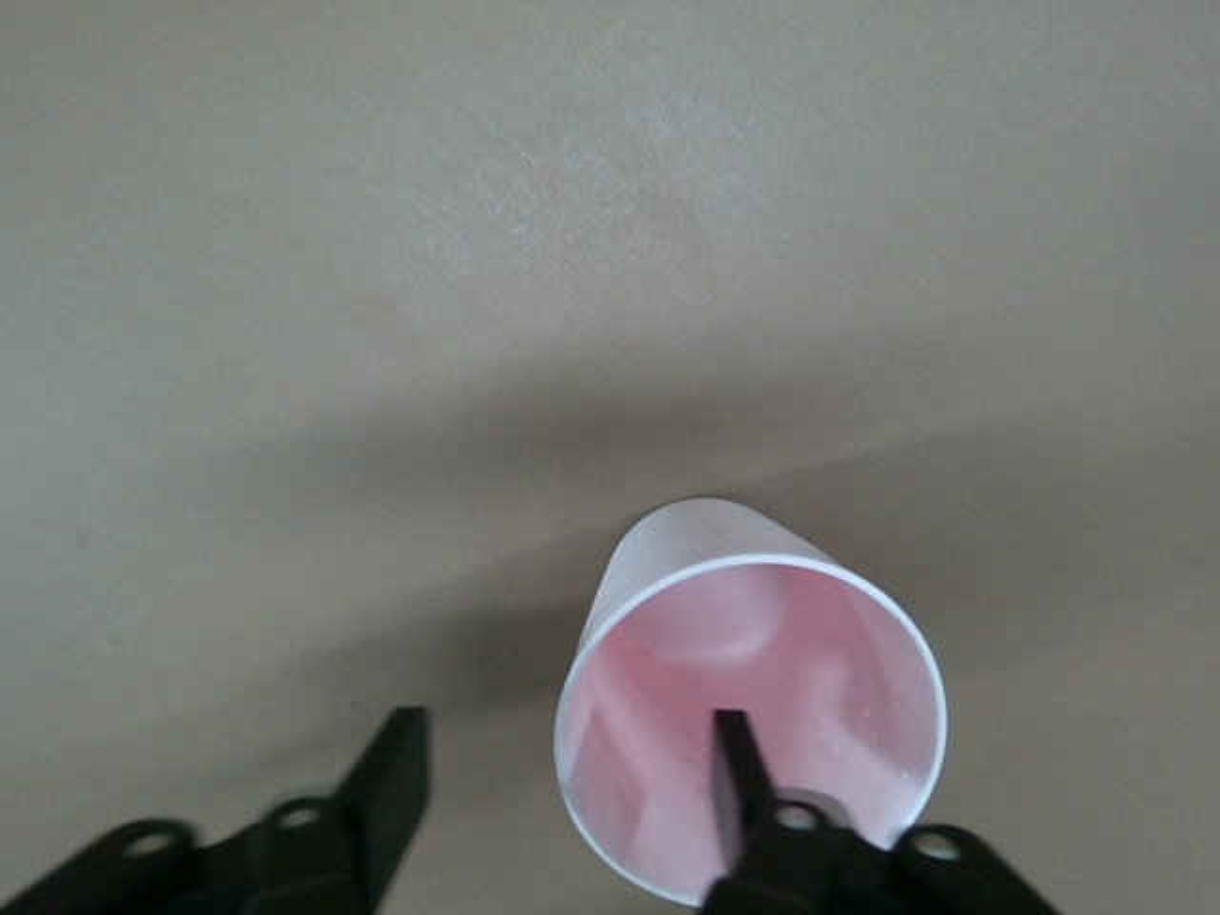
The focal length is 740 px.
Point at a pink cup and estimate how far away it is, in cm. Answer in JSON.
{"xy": [744, 639], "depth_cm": 21.7}
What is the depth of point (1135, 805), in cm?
23.6
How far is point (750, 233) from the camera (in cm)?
19.9
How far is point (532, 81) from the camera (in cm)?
19.0
